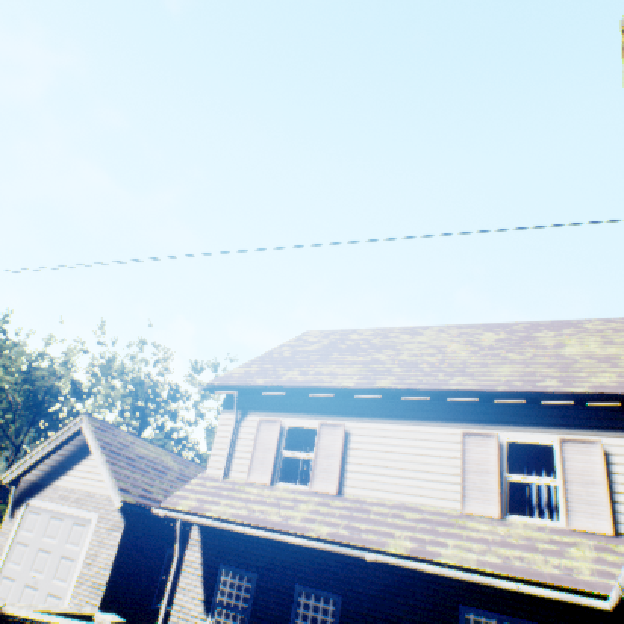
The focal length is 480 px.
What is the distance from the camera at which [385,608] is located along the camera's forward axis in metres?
9.92

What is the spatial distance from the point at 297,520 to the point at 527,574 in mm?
4230

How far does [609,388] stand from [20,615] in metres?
12.0

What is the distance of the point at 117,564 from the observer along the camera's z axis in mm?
12812

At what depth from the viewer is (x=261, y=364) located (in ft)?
51.1

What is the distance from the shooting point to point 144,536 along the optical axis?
13.8m

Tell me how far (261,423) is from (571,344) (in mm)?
8376

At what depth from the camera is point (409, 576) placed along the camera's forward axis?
10035mm

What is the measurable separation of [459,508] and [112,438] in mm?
10586

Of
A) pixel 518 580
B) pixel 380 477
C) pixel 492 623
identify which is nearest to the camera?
pixel 518 580

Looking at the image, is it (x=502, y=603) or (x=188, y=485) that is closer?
(x=502, y=603)

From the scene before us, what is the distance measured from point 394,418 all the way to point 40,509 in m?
11.5

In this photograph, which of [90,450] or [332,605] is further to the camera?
[90,450]

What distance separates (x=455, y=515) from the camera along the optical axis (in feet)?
33.2

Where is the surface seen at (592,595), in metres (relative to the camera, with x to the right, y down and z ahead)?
(4.06, 4.18, 7.97)

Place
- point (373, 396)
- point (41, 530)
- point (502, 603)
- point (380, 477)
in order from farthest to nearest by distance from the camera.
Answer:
point (41, 530) > point (373, 396) > point (380, 477) > point (502, 603)

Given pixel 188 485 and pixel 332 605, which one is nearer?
pixel 332 605

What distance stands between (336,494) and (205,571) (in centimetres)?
377

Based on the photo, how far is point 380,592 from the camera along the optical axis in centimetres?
1007

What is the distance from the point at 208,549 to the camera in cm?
1185

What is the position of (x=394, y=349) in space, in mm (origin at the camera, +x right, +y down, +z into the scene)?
(2416, 1109, 15496)

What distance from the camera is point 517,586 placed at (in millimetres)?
8140

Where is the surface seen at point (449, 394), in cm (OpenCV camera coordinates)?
(286, 176, 1106)
